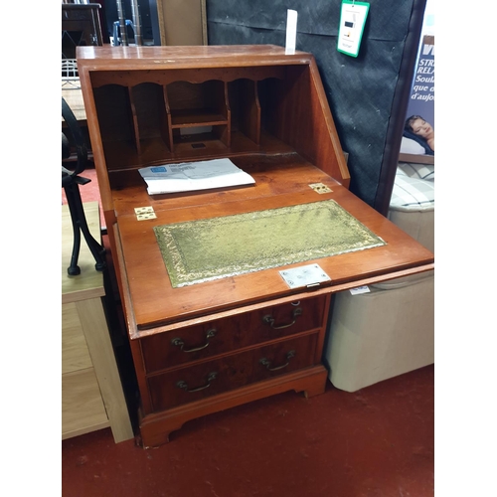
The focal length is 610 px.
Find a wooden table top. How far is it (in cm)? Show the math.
Position in the image: (259, 282)
Endpoints: (125, 258), (426, 249)
Span in pixels = √((426 - 125)² + (258 - 249)²) = 301 px
Actual span ≈ 63.1 cm
Distance from the camera = focal length × actual span / span in pixels = 610 × 63.1 / 301 = 127.9 cm
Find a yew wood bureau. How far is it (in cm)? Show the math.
Position in the image: (289, 180)
Endpoints: (200, 49), (256, 398)
Span in pixels = √((256 - 200)² + (398 - 49)²) = 353 px
Actual span ≈ 90.4 cm
Distance from the camera = focal length × actual span / span in pixels = 610 × 90.4 / 353 = 156.2 cm
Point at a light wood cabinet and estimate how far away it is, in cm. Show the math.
Position in the image: (87, 345)
Endpoints: (66, 206), (95, 428)
Span in pixels = √((95 - 66)² + (428 - 206)²) = 224 px
Actual span ≈ 55.5 cm
Distance from the camera = focal length × actual span / span in pixels = 610 × 55.5 / 224 = 151.1 cm
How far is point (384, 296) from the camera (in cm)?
162.4
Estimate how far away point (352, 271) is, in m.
1.235
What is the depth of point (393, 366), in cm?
179.8
